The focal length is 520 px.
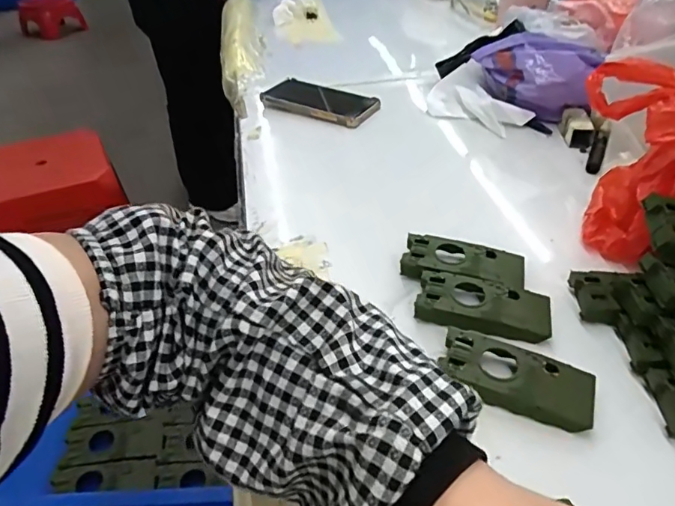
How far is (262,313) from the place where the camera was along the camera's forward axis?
9.87 inches

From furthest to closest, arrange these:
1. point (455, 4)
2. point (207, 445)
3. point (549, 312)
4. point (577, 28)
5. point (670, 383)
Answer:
point (455, 4) > point (577, 28) > point (549, 312) > point (670, 383) > point (207, 445)

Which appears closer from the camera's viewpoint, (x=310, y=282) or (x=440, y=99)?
(x=310, y=282)

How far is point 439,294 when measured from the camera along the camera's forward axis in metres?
0.421

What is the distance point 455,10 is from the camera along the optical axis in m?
1.115

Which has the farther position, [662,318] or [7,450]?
[662,318]

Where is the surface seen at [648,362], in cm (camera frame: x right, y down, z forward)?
(21.8, 7.7, 35.9)

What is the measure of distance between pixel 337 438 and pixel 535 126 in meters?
0.591

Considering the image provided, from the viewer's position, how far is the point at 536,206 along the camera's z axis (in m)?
0.756

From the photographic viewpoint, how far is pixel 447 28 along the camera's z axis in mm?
1164

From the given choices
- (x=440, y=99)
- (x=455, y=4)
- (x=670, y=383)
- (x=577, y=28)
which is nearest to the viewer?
(x=670, y=383)

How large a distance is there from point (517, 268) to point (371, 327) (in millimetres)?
230

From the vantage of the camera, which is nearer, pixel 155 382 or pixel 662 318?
pixel 155 382

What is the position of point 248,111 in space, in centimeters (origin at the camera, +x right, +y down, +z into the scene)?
(-12.7, -20.2, 74.0)

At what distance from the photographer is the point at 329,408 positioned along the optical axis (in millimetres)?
229

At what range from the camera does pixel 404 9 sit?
1.301 m

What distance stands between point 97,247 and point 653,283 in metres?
0.367

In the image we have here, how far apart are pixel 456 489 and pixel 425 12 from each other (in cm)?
123.6

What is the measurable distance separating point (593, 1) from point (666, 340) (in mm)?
517

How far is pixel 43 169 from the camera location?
1.194 m

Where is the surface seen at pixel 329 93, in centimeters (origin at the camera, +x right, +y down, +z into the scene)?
(-1.2, -23.1, 74.8)

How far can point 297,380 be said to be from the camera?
0.817ft

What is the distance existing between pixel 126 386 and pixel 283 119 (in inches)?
20.02
